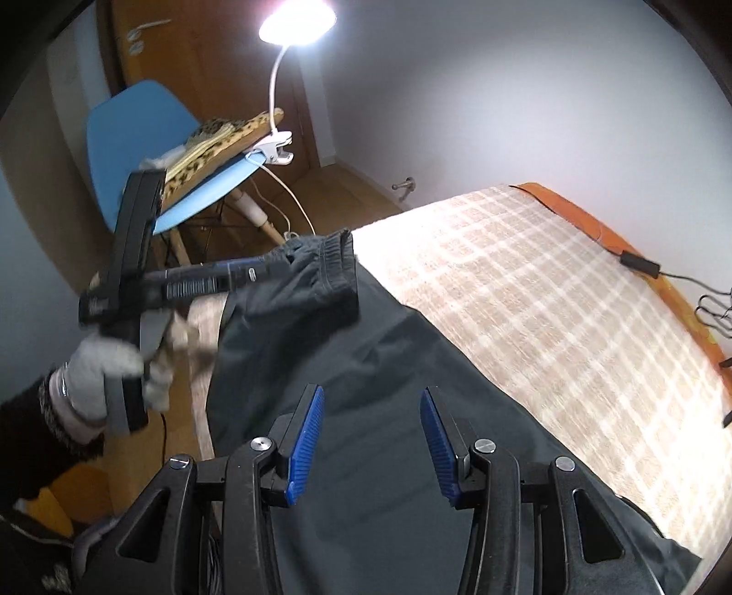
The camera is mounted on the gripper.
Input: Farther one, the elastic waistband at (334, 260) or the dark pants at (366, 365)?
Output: The elastic waistband.
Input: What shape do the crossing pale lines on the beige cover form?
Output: Squares
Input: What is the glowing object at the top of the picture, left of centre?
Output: Lamp
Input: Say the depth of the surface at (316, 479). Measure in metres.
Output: 0.17 m.
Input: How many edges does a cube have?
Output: Twelve edges
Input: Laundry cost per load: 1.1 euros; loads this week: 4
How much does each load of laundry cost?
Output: Each load of laundry costs 1.1 euros.
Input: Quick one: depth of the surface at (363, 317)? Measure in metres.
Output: 0.25 m.
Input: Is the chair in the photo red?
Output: No, the chair is blue.
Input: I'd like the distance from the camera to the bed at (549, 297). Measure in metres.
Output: 0.24 m.
